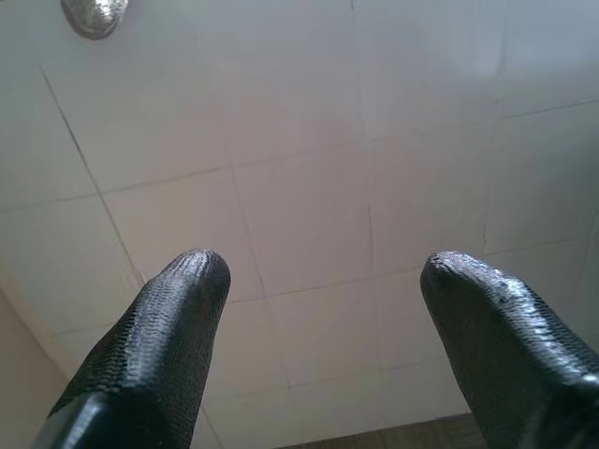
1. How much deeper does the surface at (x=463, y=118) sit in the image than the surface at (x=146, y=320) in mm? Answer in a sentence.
It's 456 mm farther away.
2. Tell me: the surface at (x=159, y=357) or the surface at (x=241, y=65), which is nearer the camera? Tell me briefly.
Should be the surface at (x=159, y=357).
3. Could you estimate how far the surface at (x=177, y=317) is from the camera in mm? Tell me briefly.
About 69 mm from the camera.
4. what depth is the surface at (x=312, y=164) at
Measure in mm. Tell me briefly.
About 539 mm from the camera.
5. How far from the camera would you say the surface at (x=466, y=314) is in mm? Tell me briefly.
Roughly 82 mm.
